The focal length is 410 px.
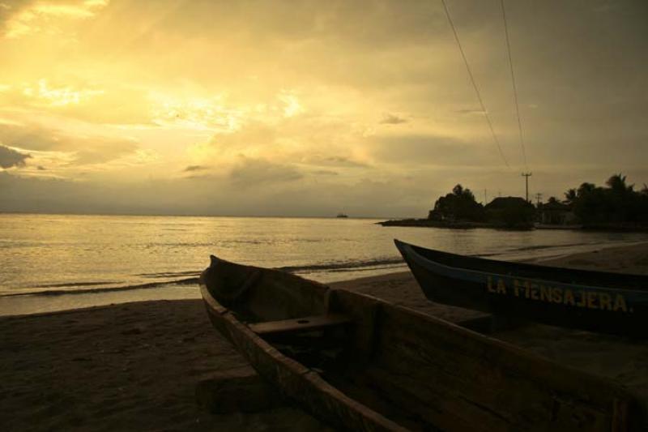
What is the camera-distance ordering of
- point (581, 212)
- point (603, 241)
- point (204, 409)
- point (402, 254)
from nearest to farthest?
point (204, 409) < point (402, 254) < point (603, 241) < point (581, 212)

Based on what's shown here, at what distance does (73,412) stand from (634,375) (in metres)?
5.11

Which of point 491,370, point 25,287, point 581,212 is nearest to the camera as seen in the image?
point 491,370

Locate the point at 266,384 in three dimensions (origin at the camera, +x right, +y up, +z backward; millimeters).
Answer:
(-491, -1428, -3434)

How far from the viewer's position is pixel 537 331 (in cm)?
554

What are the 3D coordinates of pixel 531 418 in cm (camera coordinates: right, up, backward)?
(116, -113, -225)

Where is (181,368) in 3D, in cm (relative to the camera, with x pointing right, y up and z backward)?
(-162, -174, -462)

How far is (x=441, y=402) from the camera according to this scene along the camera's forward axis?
2.78m

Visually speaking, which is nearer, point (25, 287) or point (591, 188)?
point (25, 287)

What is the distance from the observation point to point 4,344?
566 centimetres

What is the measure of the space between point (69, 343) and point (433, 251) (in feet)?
19.5

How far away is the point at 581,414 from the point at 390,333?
61.4 inches

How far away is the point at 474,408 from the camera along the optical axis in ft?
8.48

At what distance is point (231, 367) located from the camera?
4.59 metres

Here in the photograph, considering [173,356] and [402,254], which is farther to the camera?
[402,254]

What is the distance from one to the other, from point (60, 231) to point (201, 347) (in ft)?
167

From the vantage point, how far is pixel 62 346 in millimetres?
5480

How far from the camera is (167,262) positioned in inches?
811

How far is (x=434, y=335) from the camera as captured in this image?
295 cm

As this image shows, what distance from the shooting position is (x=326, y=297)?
13.4 ft

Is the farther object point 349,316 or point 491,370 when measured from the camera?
point 349,316

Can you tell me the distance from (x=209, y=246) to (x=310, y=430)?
98.1 ft

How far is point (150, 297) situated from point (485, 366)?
10482mm
